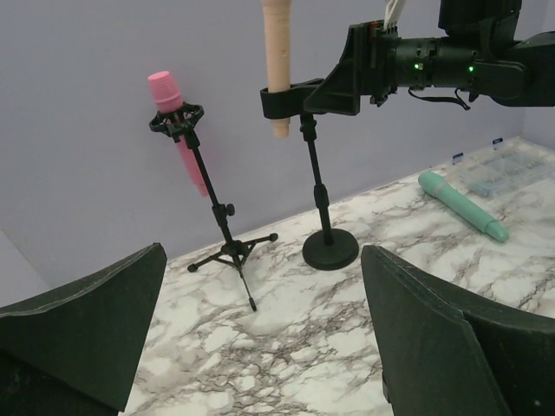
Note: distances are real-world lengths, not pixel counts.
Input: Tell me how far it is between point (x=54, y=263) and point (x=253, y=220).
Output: That's roughly 42.2 centimetres.
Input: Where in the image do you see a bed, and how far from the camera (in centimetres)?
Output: No bed in view, so I can't say.
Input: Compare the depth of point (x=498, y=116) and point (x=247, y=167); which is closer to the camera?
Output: Going with point (x=247, y=167).
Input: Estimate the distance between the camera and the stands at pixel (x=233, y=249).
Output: Roughly 63.3 centimetres from the viewpoint.
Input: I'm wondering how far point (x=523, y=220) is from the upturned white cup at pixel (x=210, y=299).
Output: I don't see the upturned white cup anywhere in the frame.
